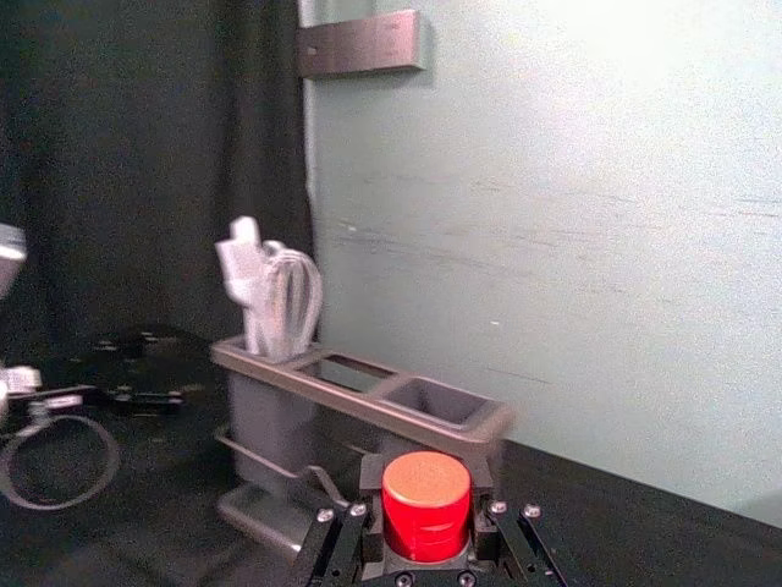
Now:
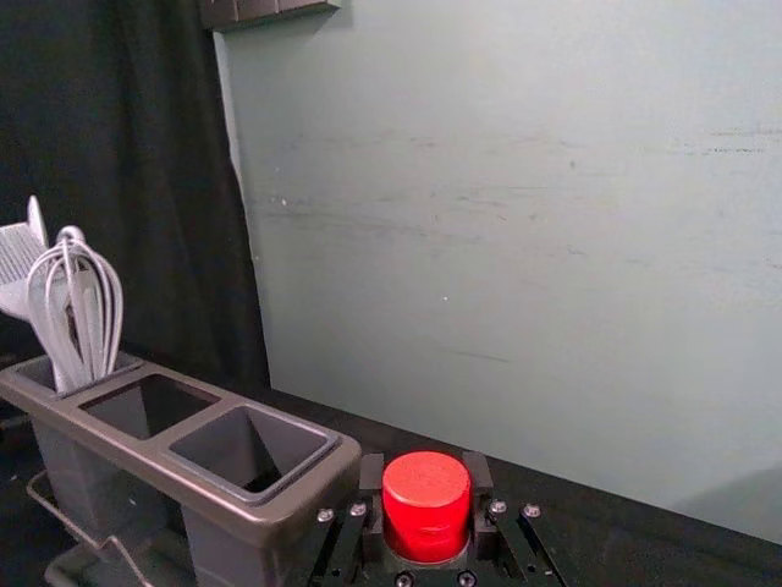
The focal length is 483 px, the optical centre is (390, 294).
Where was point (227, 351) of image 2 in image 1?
hidden
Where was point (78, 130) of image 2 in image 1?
[190, 155]
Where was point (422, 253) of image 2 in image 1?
[477, 282]
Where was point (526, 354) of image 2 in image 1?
[566, 377]
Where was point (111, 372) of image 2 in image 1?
[305, 350]
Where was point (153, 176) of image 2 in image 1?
[242, 198]
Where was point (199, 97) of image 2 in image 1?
[289, 133]
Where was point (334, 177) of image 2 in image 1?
[402, 211]
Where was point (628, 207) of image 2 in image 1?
[666, 255]
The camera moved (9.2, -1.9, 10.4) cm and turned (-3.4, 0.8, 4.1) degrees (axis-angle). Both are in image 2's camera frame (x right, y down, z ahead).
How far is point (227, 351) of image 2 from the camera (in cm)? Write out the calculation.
Same point in image 1: hidden, so can't triangulate
Depth by eye: about 97.0 cm
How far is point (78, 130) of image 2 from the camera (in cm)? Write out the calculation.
Same point in image 1: (190, 155)
Lens distortion: small
With the camera's turn undone = (190, 155) rotated by (3.4, -0.8, -4.1) degrees = (168, 138)
Shift in x = 168 - 78 = 90 px
Pixels from centre = 168 - 390 = -222 px
Depth = (focal length * move right - pixels from centre * move ahead) / shift = (483 * 9.2 - (-222) * 10.4) / 90 = (4443.6 - (-2308.8)) / 90 = 6752.4 / 90 = 75.0 cm
